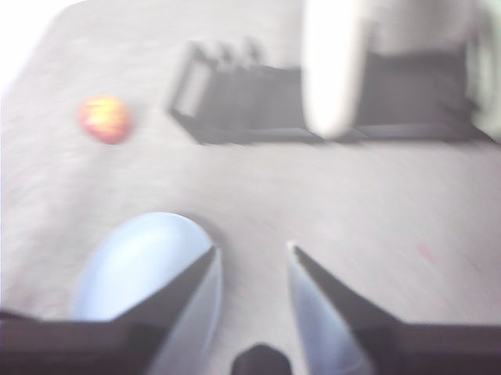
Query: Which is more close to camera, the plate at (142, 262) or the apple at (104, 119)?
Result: plate
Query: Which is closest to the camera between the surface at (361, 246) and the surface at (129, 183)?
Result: surface at (361, 246)
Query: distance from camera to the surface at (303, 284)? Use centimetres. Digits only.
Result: 10.0
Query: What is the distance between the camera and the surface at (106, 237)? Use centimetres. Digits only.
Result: 49.3
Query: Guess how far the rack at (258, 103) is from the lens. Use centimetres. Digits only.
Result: 48.1
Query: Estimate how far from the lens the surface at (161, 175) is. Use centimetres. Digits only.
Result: 50.6
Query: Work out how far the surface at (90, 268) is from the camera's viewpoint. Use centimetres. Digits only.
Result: 47.2
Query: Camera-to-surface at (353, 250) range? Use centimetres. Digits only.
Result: 35.1
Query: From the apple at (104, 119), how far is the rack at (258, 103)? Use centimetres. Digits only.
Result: 23.6
